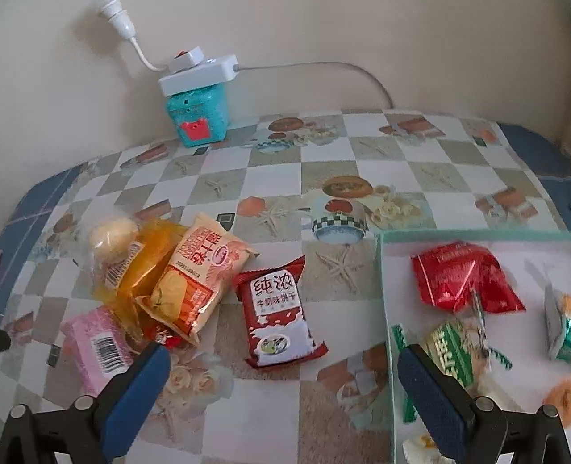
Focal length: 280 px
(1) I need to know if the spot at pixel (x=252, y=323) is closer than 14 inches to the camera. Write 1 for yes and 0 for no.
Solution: 1
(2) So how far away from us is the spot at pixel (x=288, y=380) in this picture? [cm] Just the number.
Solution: 17.0
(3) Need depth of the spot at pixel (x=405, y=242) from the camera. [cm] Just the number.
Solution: 21.1
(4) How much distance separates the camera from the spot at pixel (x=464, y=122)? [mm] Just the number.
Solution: 366
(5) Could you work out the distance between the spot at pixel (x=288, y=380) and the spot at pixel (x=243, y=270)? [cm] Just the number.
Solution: 10.4
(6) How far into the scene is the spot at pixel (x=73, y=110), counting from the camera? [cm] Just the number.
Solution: 39.4
